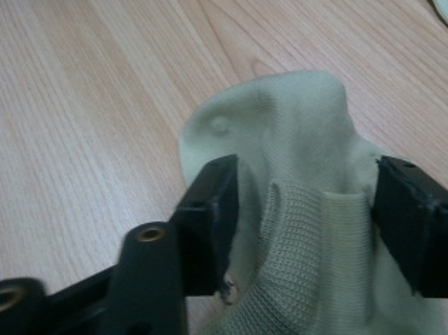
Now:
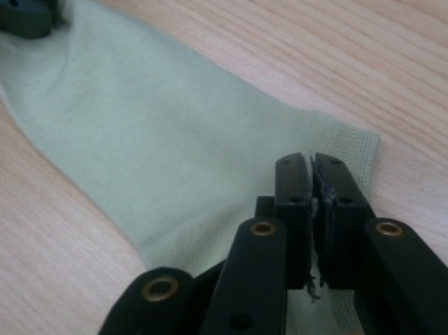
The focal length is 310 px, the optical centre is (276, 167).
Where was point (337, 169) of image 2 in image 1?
on the gripper
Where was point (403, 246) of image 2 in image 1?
on the gripper
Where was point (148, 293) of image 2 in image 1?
on the gripper
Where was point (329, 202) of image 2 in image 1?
on the gripper
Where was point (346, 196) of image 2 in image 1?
on the gripper
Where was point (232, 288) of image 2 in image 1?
on the gripper
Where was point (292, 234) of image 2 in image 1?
on the gripper
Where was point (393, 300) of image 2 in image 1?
on the gripper
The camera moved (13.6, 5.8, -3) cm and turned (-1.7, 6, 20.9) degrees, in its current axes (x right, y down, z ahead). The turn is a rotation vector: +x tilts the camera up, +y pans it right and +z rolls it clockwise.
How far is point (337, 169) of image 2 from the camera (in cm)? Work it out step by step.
Same point in image 1: it moves with the camera, so can't triangulate
Depth by eye: about 9.0 cm
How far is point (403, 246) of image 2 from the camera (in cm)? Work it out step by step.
Same point in image 1: it moves with the camera, so can't triangulate
Depth by eye: about 6.5 cm
